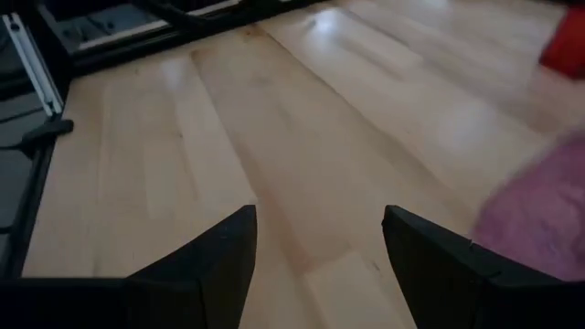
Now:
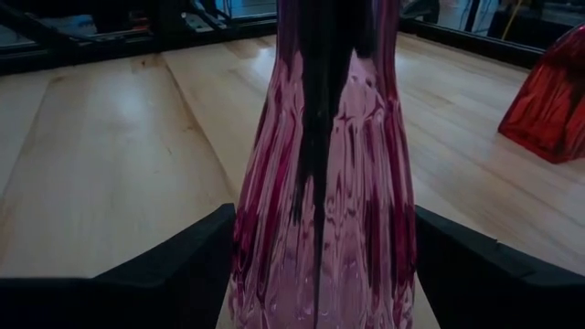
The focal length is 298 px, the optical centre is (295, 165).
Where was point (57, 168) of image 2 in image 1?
[241, 109]
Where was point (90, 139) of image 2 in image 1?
[249, 90]
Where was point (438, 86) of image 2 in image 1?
[492, 31]
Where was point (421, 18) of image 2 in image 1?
out of view
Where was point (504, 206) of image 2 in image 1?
[538, 110]
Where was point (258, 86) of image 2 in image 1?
[347, 44]
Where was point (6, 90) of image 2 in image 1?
[166, 64]
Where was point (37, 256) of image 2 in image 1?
[266, 151]
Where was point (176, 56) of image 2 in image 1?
[271, 24]
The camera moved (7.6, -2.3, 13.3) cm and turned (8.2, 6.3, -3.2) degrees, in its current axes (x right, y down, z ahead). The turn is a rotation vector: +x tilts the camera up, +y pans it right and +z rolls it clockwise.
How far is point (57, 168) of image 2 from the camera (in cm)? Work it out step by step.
Match in image 1: (241, 109)
Lens distortion: small
With the camera's turn undone = (241, 109) rotated by (-8.2, -6.3, 3.2) degrees = (210, 148)
Parallax in x = 210 - 57 = 153 px
Pixels from centre = 210 - 295 = -85 px
Depth = (focal length * move right - pixels from centre * move ahead) / parallax = (298 * 7.6 - (-85) * 13.3) / 153 = (2264.8 - (-1130.5)) / 153 = 3395.3 / 153 = 22.2 cm
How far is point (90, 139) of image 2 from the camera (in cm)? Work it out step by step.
Match in image 1: (249, 90)
Lens distortion: small
With the camera's turn undone = (249, 90) rotated by (-8.2, -6.3, 3.2) degrees = (219, 130)
Parallax in x = 219 - 90 = 129 px
Pixels from centre = 219 - 295 = -76 px
Depth = (focal length * move right - pixels from centre * move ahead) / parallax = (298 * 7.6 - (-76) * 13.3) / 129 = (2264.8 - (-1010.8)) / 129 = 3275.6 / 129 = 25.4 cm
